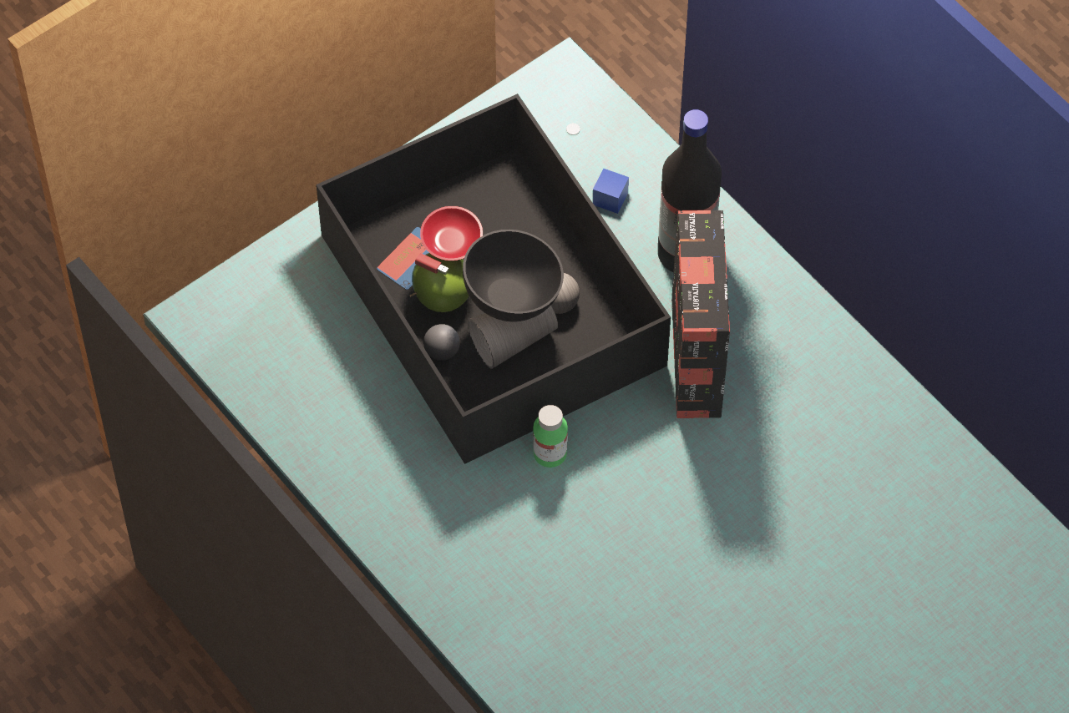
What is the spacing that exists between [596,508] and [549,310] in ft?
0.89

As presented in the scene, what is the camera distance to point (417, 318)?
164.21 inches

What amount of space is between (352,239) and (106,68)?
1.254ft

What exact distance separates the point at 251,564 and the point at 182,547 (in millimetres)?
300

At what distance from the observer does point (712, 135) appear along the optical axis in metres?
4.78

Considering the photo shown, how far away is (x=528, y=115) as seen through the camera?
419.8 centimetres

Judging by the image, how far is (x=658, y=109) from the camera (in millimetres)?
5124

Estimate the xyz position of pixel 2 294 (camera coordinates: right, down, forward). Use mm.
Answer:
(-825, -97, 4942)

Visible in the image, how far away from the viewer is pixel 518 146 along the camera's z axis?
4301 mm

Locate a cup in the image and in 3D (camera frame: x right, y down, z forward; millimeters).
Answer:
[508,335], at (-34, -27, 4086)

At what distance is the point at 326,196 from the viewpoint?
4130 millimetres

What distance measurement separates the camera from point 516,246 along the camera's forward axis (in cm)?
411.4

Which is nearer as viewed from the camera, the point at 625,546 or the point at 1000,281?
the point at 625,546

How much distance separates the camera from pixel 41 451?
479.7cm

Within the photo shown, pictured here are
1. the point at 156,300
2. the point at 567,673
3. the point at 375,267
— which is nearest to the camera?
the point at 567,673

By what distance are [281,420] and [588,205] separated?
19.06 inches

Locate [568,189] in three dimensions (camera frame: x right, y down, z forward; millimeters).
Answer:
(44, -220, 4178)

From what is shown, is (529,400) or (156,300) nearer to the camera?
(529,400)

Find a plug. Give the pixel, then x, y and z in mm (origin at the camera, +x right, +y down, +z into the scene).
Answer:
(431, 264), at (-133, -119, 4104)
